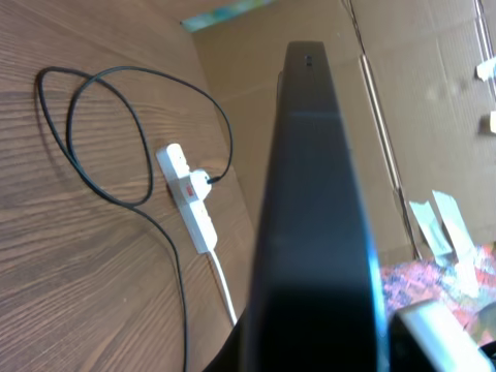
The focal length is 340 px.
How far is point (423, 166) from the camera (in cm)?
91.1
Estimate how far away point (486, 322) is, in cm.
95.9
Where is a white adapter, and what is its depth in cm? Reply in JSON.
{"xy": [190, 187], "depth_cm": 56.6}
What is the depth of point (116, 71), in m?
0.524
